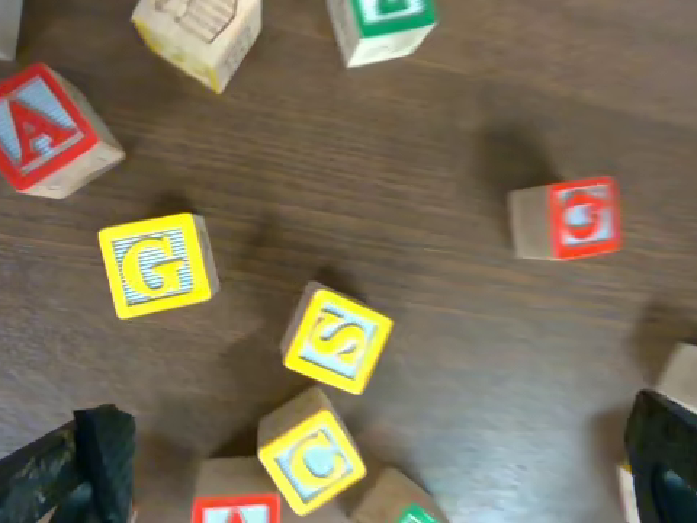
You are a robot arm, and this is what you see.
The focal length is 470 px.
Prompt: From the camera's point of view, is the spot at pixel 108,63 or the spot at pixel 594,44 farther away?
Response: The spot at pixel 594,44 is the more distant one.

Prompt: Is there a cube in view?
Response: Yes

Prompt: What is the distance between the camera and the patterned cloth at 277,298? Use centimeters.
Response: I don't see any patterned cloth in this image.

